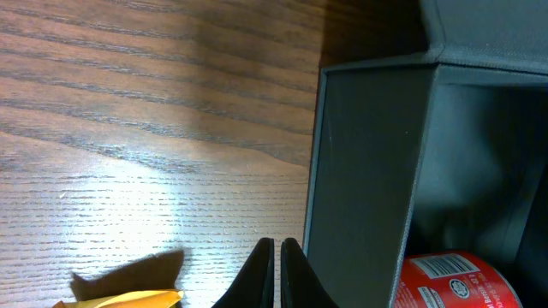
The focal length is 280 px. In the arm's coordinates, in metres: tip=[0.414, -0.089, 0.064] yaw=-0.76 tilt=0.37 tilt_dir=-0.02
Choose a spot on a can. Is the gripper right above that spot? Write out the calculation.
Can: at (448, 279)
Where the gripper would land: (240, 185)
Offset right in the picture: about 0.106 m
Offset up in the picture: about -0.047 m
Picture right, in the arm's axes = (cos(yaw), sin(yaw)) = (cos(-0.76), sin(-0.76)) = (0.725, -0.689)
Picture up, in the arm's axes = (-sin(yaw), cos(yaw)) = (0.689, 0.725)
Move = offset right * picture right + offset up * picture up = 0.106 * (0.725, -0.689) + (-0.047) * (0.689, 0.725) = (0.044, -0.107) m
Target = tip + move = (0.414, -0.089) + (0.044, -0.107) = (0.458, -0.196) m
Distance to move = sqrt(0.044^2 + (-0.107)^2) = 0.116 m
Lined up (within 0.02 m)? 0.116 >= 0.02, so no
